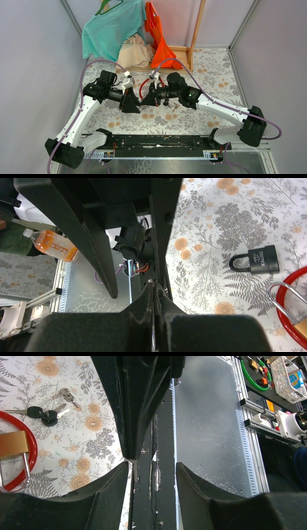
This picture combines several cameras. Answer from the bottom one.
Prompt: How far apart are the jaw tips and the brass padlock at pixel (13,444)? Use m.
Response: around 0.289 meters

